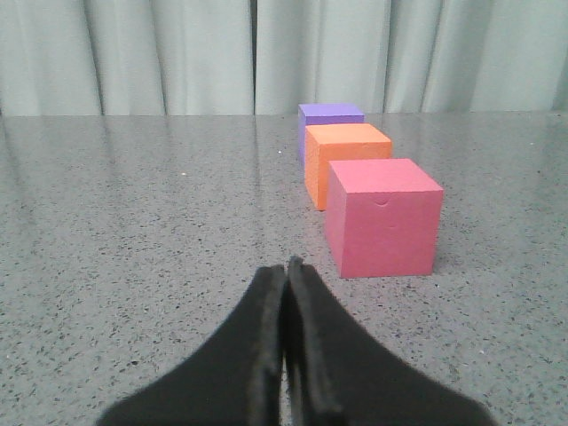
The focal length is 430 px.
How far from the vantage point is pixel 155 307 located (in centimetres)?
25.5

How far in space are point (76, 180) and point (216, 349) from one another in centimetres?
41.6

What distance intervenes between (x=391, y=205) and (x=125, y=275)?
0.176 m

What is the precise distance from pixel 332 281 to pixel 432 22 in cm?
53.5

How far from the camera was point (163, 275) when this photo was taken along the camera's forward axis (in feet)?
0.933

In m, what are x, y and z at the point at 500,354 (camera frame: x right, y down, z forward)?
(0.109, 0.082, 0.222)

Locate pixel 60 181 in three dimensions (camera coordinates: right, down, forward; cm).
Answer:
(-22.3, -1.2, 43.7)

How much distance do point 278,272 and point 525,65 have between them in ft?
2.452

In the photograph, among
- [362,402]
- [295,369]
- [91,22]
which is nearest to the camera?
[362,402]

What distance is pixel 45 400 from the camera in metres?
0.194

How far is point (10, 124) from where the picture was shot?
641 mm

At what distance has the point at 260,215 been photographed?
36.8 centimetres

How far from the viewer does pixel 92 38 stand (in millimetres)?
654

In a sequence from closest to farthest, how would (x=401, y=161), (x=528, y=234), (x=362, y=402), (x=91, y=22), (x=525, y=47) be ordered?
(x=362, y=402) < (x=401, y=161) < (x=528, y=234) < (x=91, y=22) < (x=525, y=47)

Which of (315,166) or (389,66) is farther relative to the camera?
(389,66)

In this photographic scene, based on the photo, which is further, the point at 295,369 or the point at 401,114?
the point at 401,114

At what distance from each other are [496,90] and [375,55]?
0.219m

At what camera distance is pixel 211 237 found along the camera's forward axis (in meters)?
0.332

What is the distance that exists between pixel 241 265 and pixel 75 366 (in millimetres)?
115

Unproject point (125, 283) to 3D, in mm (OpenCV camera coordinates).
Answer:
(-100, 57, 276)

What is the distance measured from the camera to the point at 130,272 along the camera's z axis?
0.289m

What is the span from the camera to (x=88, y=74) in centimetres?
66.5

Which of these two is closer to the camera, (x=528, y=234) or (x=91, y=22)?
(x=528, y=234)
